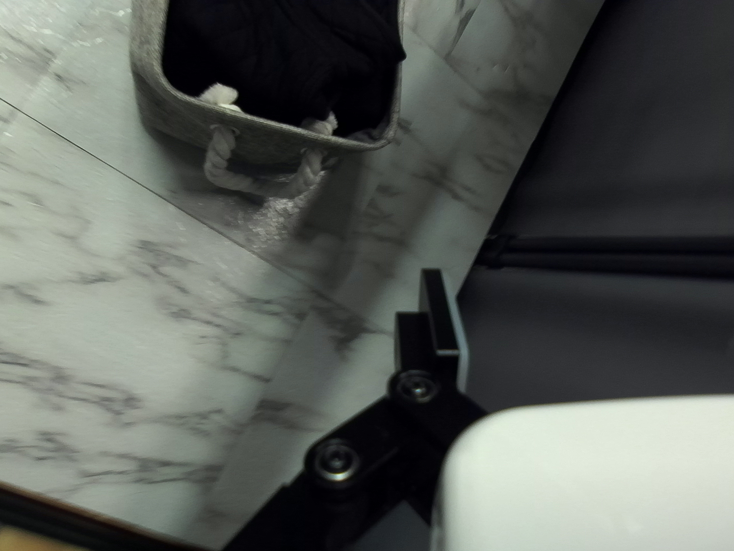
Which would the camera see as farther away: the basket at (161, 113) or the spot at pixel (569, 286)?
the spot at pixel (569, 286)
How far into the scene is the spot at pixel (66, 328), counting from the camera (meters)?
0.469 meters
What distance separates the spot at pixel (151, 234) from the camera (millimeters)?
494 millimeters
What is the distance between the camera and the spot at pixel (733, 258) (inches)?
16.3 inches
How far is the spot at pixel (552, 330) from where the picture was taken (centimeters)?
52.6 centimeters
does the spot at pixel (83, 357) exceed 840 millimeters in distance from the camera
nope
